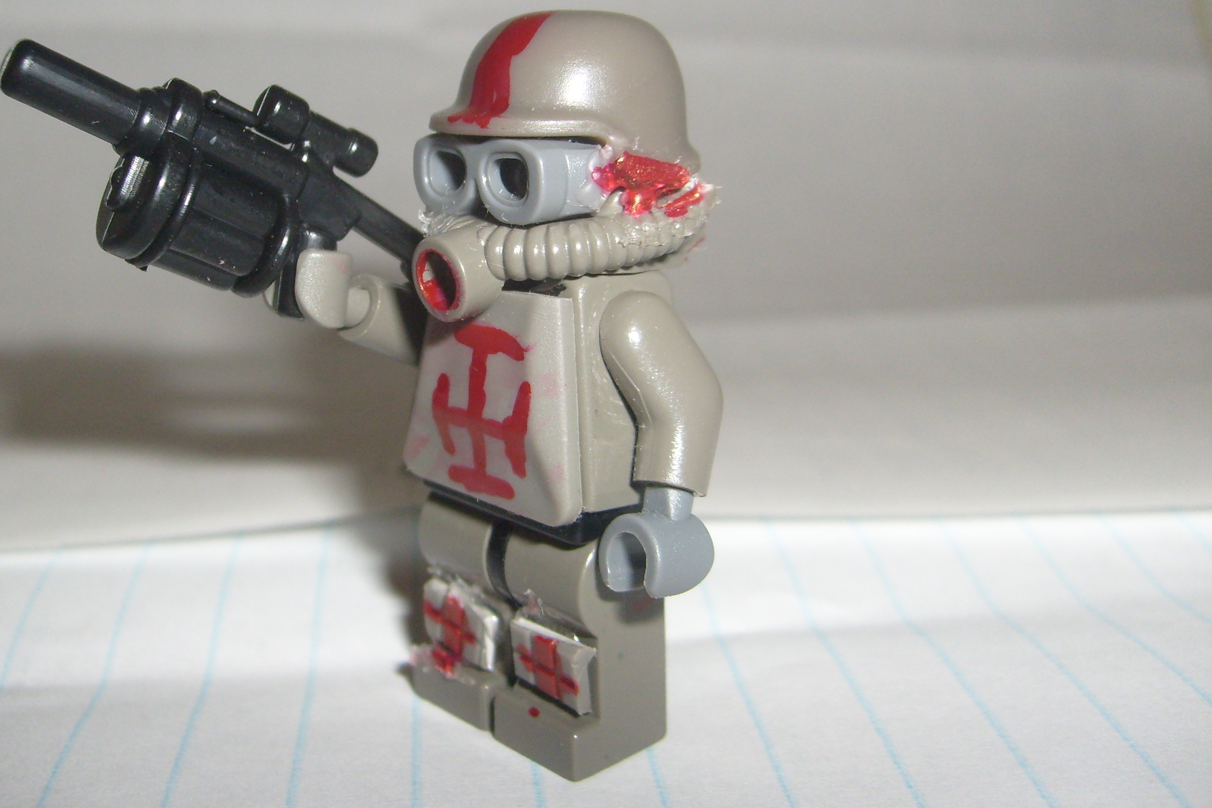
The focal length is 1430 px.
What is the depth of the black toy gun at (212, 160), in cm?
8.3
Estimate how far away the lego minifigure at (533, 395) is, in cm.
8.6
